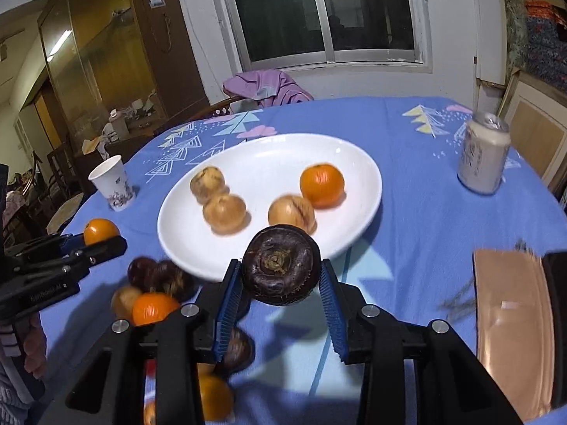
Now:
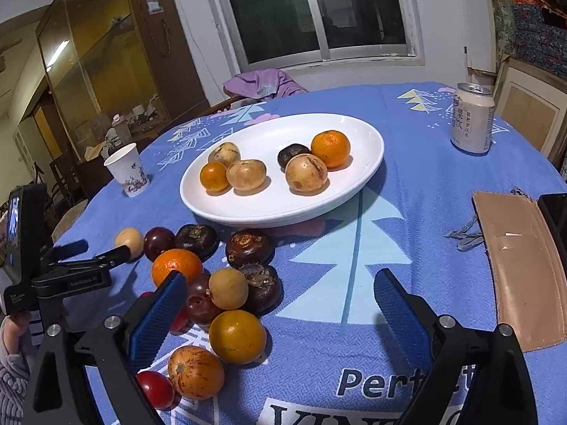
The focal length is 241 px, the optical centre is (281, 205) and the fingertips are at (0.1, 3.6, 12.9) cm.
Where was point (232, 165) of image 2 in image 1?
[209, 200]
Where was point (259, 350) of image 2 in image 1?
[225, 414]
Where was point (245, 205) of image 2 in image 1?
[221, 249]
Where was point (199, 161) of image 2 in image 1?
[183, 182]
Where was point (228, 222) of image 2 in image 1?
[199, 273]
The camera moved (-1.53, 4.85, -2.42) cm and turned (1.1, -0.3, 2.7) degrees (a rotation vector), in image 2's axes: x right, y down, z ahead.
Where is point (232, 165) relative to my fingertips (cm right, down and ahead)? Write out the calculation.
Same point in image 1: (209, 200)
Lens distortion: small
With the camera's turn undone = (209, 200) rotated by (-1.1, 0.3, -2.7) degrees = (210, 208)
Disparity in y = 208 - 165 = 43 px
Pixels from centre = 208 - 205 = 3 px
Depth = (focal length * move down - pixels from centre * move ahead) / disparity = (241 * 4.85 - 3 * (-2.42)) / 43 = (1168.85 - (-7.26)) / 43 = 1176.11 / 43 = 27.4 cm
Right of the camera ≈ -5.6 cm
Down from the camera ≈ -4.7 cm
Offset = (right, down, depth) - fingertips = (-5.6, -4.7, 27.4) - (0.1, 3.6, 12.9) = (-5.7, -8.3, 14.5) cm
Would closing now pinch that exact spot? no
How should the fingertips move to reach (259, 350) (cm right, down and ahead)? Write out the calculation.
Same point in image 1: (225, 414)
Lens distortion: too large to triangulate
Depth by eye ≈ 13.0 cm
Right of the camera ≈ -1.3 cm
Down from the camera ≈ 9.0 cm
Offset = (right, down, depth) - fingertips = (-1.3, 9.0, 13.0) - (0.1, 3.6, 12.9) = (-1.4, 5.4, 0.1) cm
Would closing now pinch that exact spot? no
